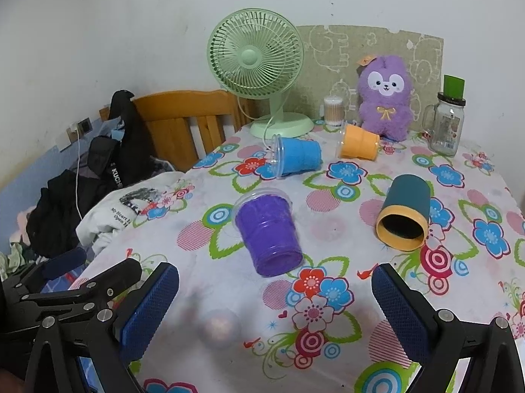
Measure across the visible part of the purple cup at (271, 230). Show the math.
Physical size ≈ 6.0 cm
Endpoints: (244, 242), (293, 222)
Size in the image = √((293 - 244)² + (242 - 222)²) = 53 px
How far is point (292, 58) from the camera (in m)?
0.425
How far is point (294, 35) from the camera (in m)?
0.389
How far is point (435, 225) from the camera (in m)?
0.280
